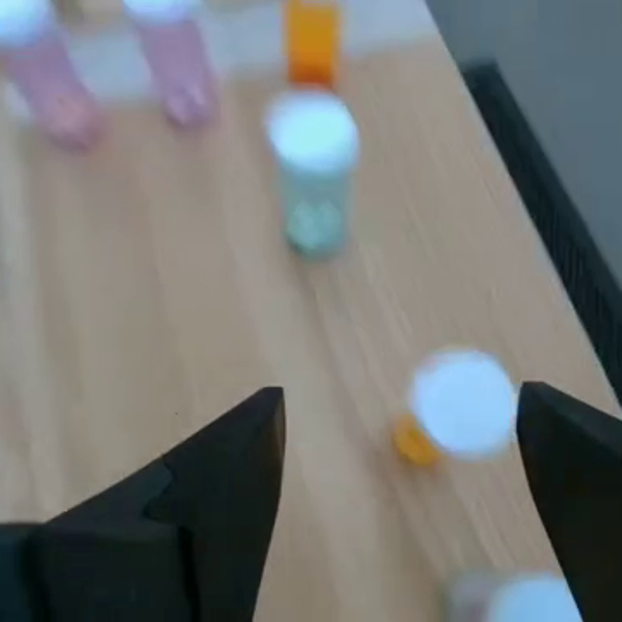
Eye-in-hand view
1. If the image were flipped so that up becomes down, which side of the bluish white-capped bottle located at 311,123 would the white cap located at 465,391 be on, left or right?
right
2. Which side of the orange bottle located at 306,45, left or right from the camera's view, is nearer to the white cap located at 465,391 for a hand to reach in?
right
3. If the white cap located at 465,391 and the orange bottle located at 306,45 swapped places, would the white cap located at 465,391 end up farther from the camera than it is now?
yes
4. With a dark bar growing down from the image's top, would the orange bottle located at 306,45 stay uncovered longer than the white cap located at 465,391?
no
